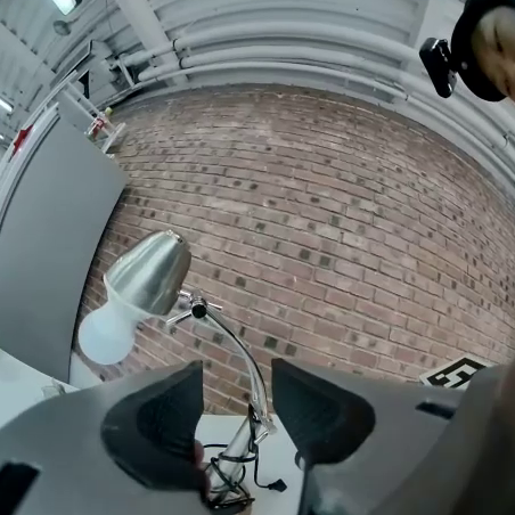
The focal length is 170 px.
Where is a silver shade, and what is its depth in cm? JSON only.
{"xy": [147, 276], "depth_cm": 10.9}
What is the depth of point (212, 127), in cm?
82.8
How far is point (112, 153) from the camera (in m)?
1.025
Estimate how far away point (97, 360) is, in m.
0.109
